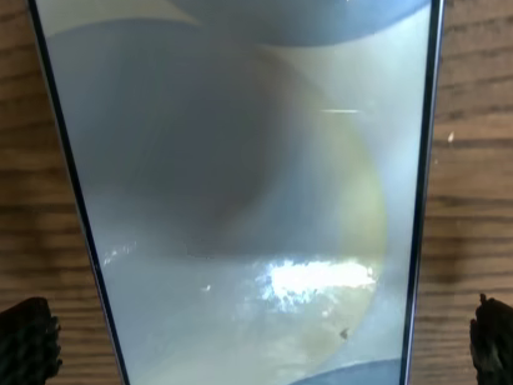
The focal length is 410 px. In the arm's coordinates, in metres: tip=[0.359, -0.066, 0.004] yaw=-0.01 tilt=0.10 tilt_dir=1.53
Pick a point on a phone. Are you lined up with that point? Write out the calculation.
Phone: pixel (244, 168)
Where the gripper would land: (252, 309)
Error right in the image ≈ -0.001 m
Error up in the image ≈ 0.037 m
Image right, in the arm's axes = (cos(yaw), sin(yaw)) = (cos(-0.01), sin(-0.01)) = (1.000, -0.010)
Image up, in the arm's axes = (-sin(yaw), cos(yaw)) = (0.010, 1.000)
Move = error right × image right + error up × image up = -0.001 × (1.000, -0.010) + 0.037 × (0.010, 1.000) = (-0.001, 0.037) m
New position = tip + move = (0.359, -0.066) + (-0.001, 0.037) = (0.358, -0.029) m
Distance to move = √((-0.001)² + 0.037²) = 0.037 m
Lined up (within 0.02 m)? 0.037 ≥ 0.02, so no
